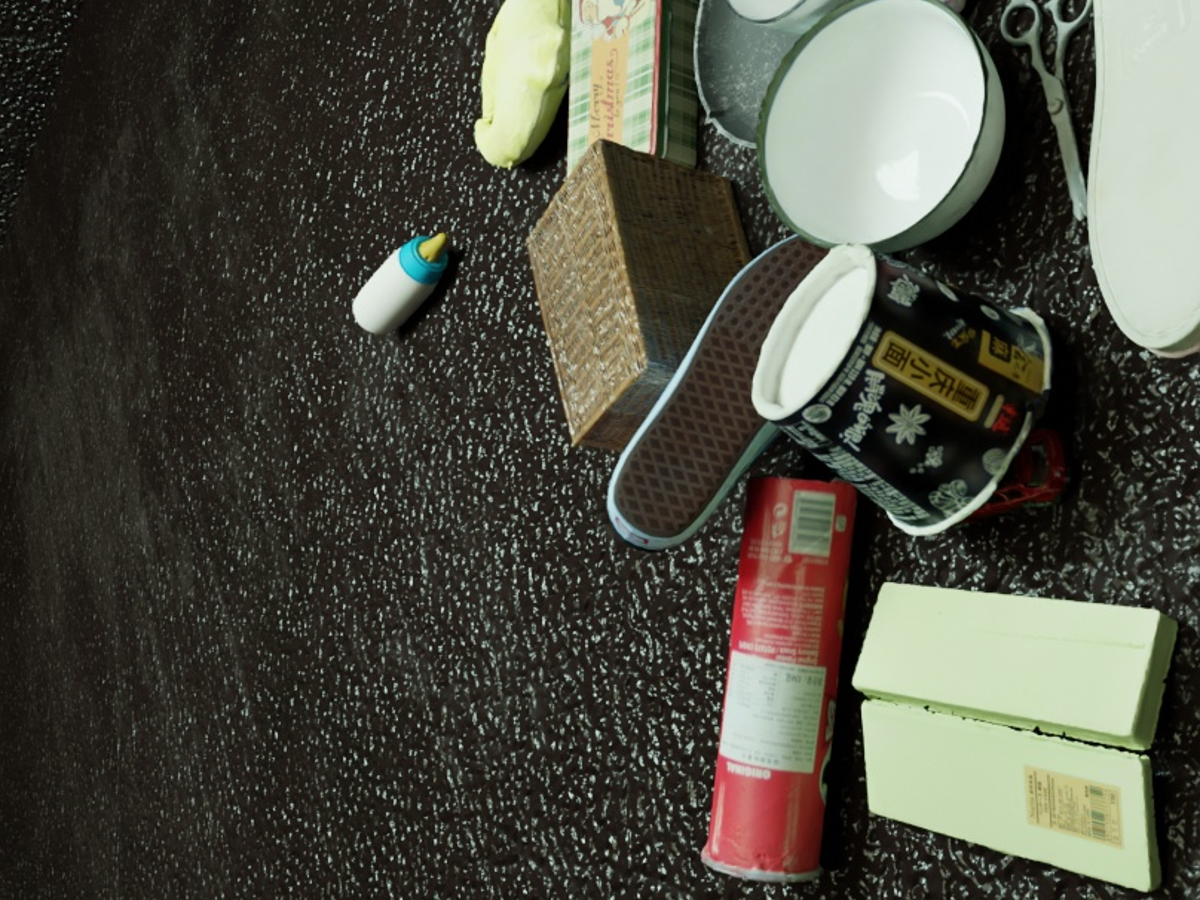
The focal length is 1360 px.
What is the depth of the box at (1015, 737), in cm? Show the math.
Edges: (852, 684), (1165, 684)
True size parallel to the image plane ≈ 16.4 cm
Apparent size = 1165 − 852 = 313 px
Distance from the camera = focal length × true size ÷ apparent size = 1360 × 16.4 ÷ 313 = 71.3 cm
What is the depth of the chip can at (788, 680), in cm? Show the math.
Edges: (799, 479), (758, 881)
True size parallel to the image plane ≈ 24.3 cm
Apparent size = √((799 − 758)² + (881 − 479)²) = 404 px
Distance from the camera = focal length × true size ÷ apparent size = 1360 × 24.3 ÷ 404 = 81.8 cm
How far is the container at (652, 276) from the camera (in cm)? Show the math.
Edges: (730, 183), (569, 429)
True size parallel to the image plane ≈ 20.2 cm
Apparent size = √((730 − 569)² + (429 − 183)²) = 294 px
Distance from the camera = focal length × true size ÷ apparent size = 1360 × 20.2 ÷ 294 = 93.4 cm
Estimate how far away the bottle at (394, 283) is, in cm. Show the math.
Edges: (446, 233), (363, 328)
True size parallel to the image plane ≈ 12.0 cm
Apparent size = √((446 − 363)² + (328 − 233)²) = 126 px
Distance from the camera = focal length × true size ÷ apparent size = 1360 × 12.0 ÷ 126 = 129.5 cm
